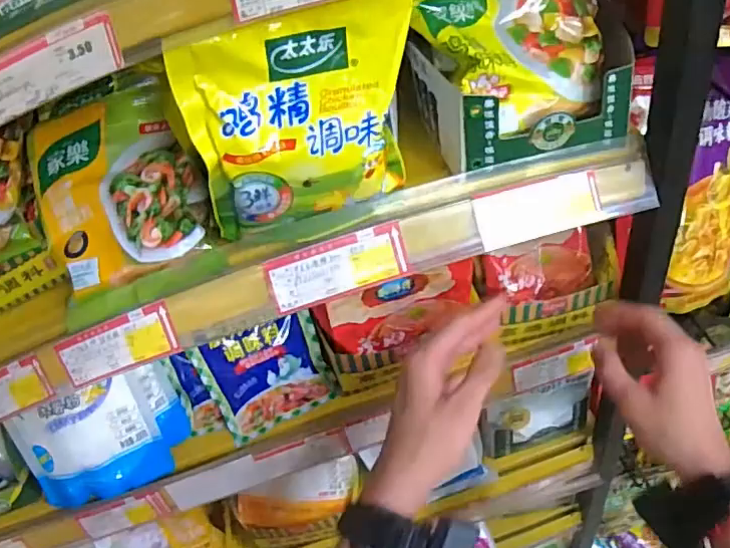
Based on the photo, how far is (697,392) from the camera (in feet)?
1.240

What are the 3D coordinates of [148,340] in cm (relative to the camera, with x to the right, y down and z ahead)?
(-15.0, 4.0, 40.6)

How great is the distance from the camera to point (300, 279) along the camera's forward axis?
40.8cm

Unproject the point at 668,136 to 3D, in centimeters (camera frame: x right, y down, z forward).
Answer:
(20.6, -10.3, 39.2)

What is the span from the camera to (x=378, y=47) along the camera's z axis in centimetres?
32.8

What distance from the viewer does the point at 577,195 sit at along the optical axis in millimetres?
424

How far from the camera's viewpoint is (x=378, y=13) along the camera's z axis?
31.5cm

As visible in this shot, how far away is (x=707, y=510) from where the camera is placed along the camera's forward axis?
34.0 cm

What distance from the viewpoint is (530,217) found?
0.420 meters

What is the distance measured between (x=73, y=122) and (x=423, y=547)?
371mm

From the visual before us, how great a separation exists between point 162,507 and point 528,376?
1.223 ft

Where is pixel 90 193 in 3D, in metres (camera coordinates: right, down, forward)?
(-0.186, -0.057, 0.385)

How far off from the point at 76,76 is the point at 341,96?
14.6 cm

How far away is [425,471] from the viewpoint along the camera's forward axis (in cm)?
37.3

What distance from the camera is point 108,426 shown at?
49.4cm
